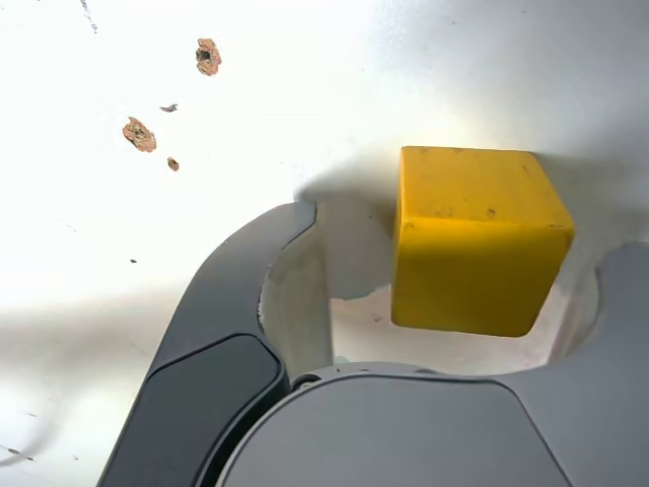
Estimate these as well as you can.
Q1. Does the yellow cube near (477, 245) sit beyond the 16 cm mark from the camera? Write 1 for yes and 0 for no.
A1. 0

Q2. Is the spot at (22, 432) nearer than 20 cm to the camera or not? Write 1 for yes and 0 for no.
A2. 0

Q3. is the spot at (233, 259) further away than 5 cm from cam
Write 1 for yes and 0 for no.
A3. 1

Q4. The yellow cube near (477, 245) and the spot at (363, 94): distance, in cm? Number only.
A4. 5.6

